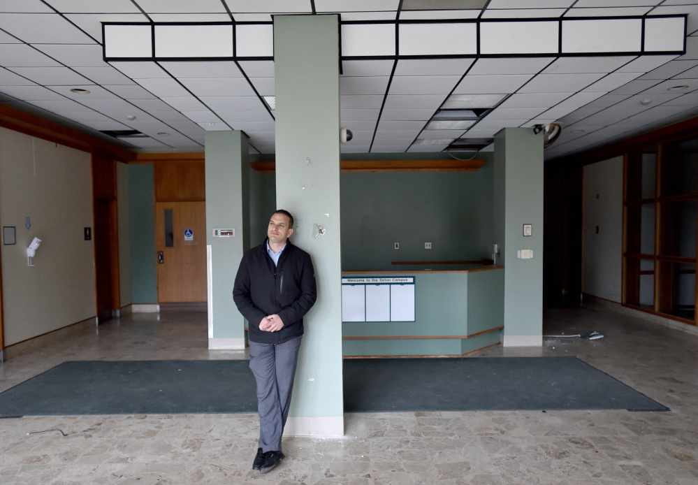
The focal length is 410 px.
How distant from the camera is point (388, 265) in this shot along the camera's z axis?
8117 millimetres

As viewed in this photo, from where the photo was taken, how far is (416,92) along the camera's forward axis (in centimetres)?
432

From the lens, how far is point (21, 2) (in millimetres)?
2906

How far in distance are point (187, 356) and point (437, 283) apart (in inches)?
134

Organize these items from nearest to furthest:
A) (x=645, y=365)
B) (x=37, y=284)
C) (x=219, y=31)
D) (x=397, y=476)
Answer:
(x=397, y=476), (x=219, y=31), (x=645, y=365), (x=37, y=284)

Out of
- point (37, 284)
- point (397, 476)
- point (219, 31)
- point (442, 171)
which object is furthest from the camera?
point (442, 171)

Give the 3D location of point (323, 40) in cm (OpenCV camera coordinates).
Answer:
(-19, -155, 317)

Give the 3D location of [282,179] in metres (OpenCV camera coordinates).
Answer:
(-0.51, -0.49, 3.18)

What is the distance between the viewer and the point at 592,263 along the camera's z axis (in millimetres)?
8930

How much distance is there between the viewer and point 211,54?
11.0 feet

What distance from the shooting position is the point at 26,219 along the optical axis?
5.70 metres

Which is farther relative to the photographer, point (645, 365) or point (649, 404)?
point (645, 365)

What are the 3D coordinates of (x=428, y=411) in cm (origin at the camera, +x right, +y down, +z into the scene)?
(71, 151, 369)

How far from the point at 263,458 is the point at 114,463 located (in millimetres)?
1075

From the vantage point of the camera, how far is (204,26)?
10.9ft

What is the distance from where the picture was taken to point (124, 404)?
3891 millimetres

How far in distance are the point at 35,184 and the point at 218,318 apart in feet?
10.5

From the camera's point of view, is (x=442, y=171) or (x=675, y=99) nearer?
(x=675, y=99)

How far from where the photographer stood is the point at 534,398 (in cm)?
394

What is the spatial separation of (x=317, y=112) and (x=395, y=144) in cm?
410

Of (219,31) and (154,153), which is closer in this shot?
(219,31)

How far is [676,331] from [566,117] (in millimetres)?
3820

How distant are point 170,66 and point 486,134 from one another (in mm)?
4488
